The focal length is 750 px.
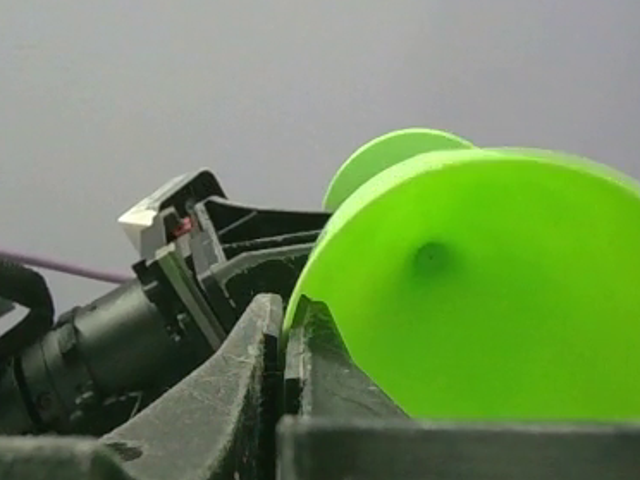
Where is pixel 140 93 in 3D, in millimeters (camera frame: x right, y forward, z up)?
(-148, 612, 120)

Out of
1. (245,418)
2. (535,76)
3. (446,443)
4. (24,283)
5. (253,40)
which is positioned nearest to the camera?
(446,443)

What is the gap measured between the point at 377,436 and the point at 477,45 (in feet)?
2.44

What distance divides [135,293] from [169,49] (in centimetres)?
40.4

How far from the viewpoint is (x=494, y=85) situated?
0.74m

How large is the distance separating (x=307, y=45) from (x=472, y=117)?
0.601ft

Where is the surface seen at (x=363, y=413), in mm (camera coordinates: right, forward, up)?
(5, 87, -20)

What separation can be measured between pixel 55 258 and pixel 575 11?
572mm

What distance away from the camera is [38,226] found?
58.5 centimetres

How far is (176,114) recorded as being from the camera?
62.4 cm

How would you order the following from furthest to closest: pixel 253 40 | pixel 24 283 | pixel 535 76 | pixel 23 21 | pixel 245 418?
pixel 535 76 > pixel 253 40 > pixel 23 21 > pixel 24 283 > pixel 245 418

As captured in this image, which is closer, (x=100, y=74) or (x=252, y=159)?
(x=100, y=74)

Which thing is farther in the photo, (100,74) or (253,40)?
(253,40)

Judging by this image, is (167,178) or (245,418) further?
(167,178)

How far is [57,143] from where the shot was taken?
1.933 feet

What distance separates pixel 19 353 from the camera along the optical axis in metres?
0.27

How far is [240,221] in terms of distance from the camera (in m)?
0.29

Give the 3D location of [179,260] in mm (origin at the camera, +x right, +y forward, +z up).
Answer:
(-47, 250, -7)

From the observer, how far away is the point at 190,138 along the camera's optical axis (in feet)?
2.06

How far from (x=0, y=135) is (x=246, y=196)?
7.97 inches

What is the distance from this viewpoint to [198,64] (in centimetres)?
63.0

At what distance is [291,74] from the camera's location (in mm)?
661

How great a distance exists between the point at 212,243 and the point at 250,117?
1.319 ft
